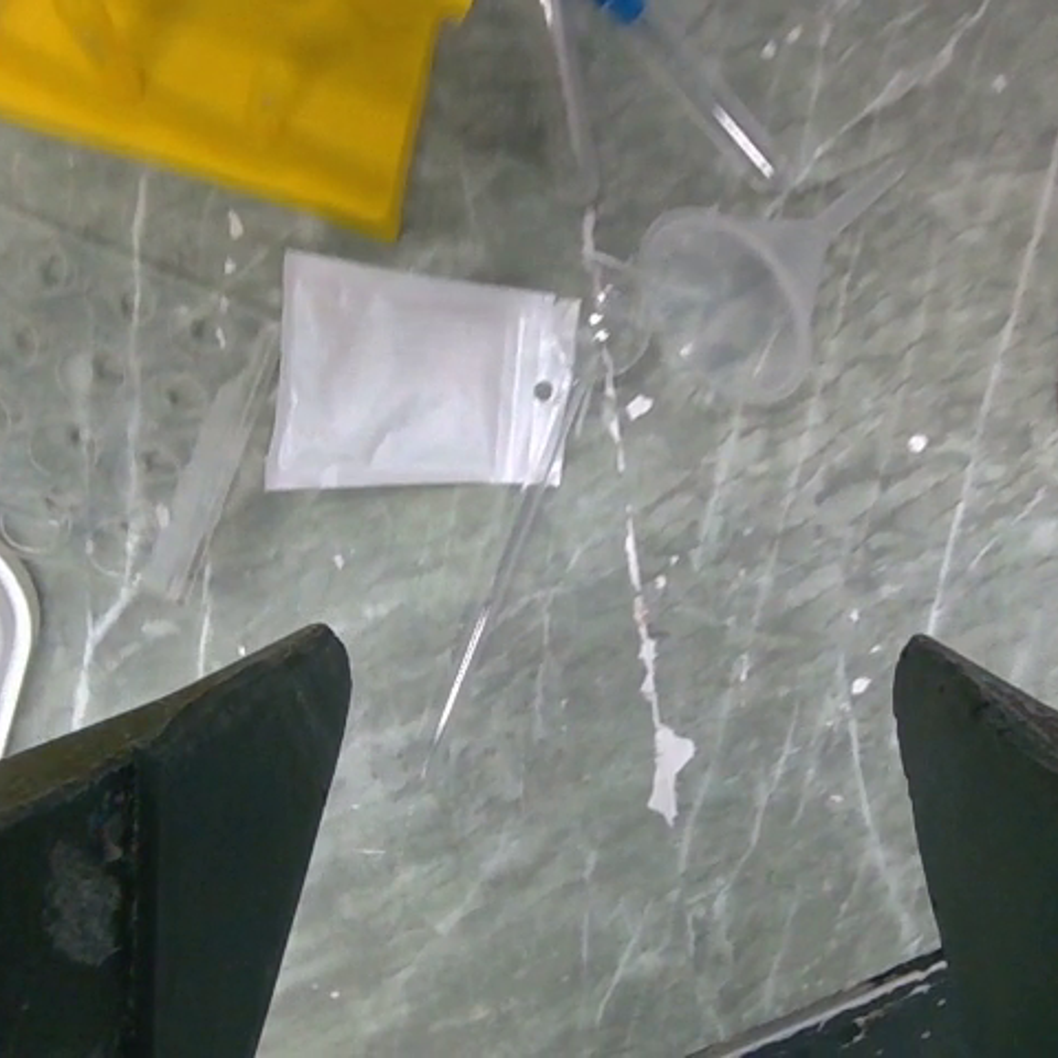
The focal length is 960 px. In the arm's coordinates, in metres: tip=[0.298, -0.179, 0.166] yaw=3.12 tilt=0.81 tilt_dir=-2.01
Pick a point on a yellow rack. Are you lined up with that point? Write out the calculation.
Yellow rack: pixel (258, 93)
Spot straight below the gripper: (438, 512)
Error right in the picture ≈ -0.046 m
Error up in the picture ≈ 0.112 m
Picture right, in the arm's axes = (cos(yaw), sin(yaw)) = (cos(3.12), sin(3.12)) = (-1.000, 0.022)
Picture up, in the arm's axes = (-sin(yaw), cos(yaw)) = (-0.022, -1.000)
Move = error right * picture right + error up * picture up = -0.046 * (-1.000, 0.022) + 0.112 * (-0.022, -1.000) = (0.044, -0.113) m
Target = tip + move = (0.298, -0.179) + (0.044, -0.113) = (0.342, -0.292) m
Length of the move = sqrt(0.044^2 + (-0.113)^2) = 0.121 m
Lined up (within 0.02 m)? 0.121 >= 0.02, so no
